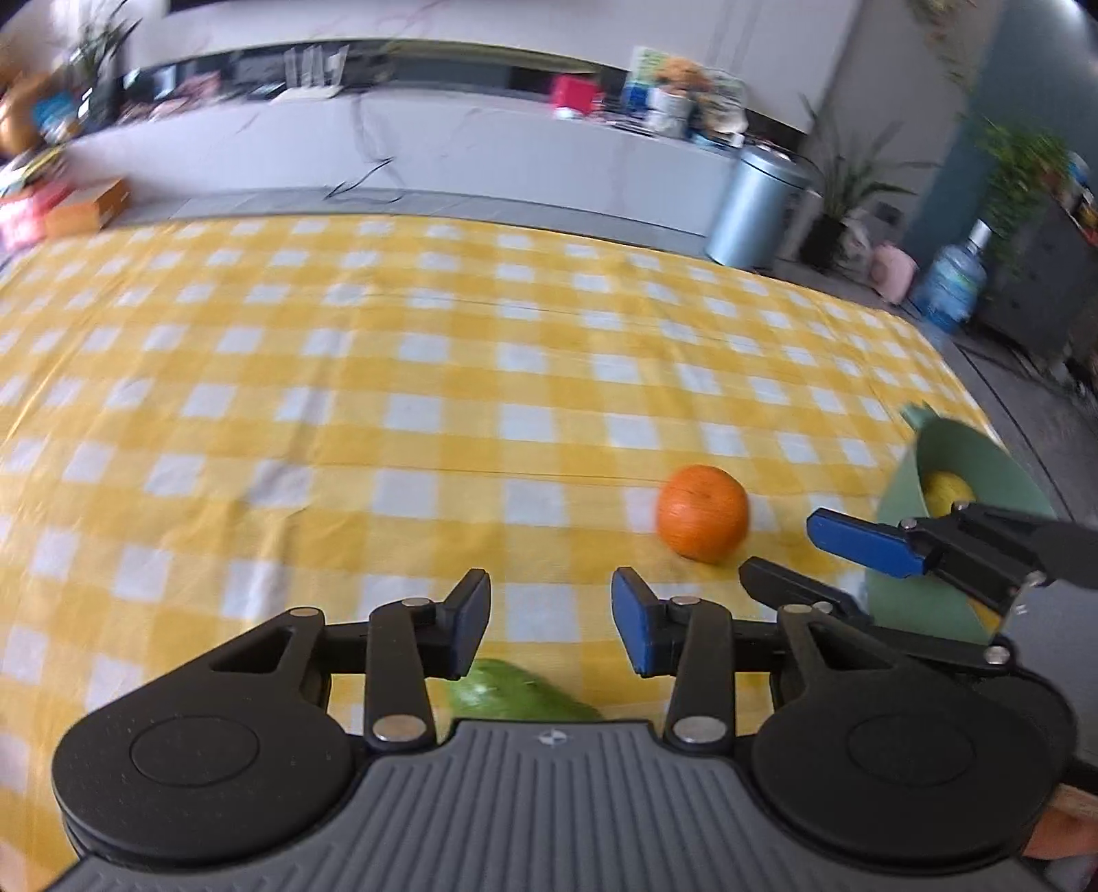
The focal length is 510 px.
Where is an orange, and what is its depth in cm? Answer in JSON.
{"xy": [703, 512], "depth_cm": 22.8}
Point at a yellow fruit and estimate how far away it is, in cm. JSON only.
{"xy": [943, 487], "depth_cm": 25.0}
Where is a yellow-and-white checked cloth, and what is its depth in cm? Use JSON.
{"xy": [246, 419], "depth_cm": 24.6}
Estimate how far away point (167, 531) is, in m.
0.19
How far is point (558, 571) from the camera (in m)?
0.23
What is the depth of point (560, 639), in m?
0.21
